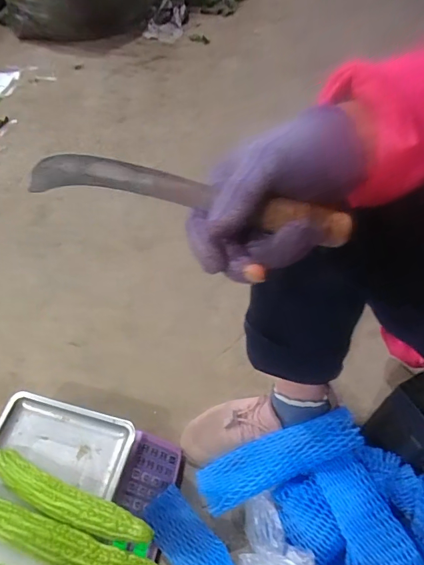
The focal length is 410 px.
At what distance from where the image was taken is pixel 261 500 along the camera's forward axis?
0.571 m

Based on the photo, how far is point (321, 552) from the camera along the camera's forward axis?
0.515m

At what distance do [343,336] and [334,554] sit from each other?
286 mm

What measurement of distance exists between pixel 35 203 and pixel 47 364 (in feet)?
1.401

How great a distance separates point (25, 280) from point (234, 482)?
59.2 cm

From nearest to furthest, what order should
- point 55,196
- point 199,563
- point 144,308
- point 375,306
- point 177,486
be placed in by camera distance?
point 375,306 → point 199,563 → point 177,486 → point 144,308 → point 55,196

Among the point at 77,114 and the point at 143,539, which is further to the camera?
the point at 77,114

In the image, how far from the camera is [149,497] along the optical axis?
57.2 cm

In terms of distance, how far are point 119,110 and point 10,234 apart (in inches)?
24.74

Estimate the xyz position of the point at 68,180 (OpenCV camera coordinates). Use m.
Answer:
(-0.081, -0.056, 0.234)

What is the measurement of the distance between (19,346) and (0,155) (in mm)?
581

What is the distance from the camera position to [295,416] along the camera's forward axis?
1.908 feet

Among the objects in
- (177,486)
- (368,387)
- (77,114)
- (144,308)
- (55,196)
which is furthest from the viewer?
(77,114)

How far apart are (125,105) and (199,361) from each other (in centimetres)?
97.0

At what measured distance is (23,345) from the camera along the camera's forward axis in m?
0.773

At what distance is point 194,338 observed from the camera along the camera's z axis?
30.45 inches

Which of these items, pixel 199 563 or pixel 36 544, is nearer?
pixel 36 544

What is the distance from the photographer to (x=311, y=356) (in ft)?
1.656

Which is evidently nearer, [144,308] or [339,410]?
[339,410]

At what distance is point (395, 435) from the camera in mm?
559

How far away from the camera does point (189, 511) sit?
575mm

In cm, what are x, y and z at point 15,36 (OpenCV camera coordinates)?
(-63.0, -78.0, 136.4)

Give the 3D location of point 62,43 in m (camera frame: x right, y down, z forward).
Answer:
(-0.477, -0.751, 1.360)
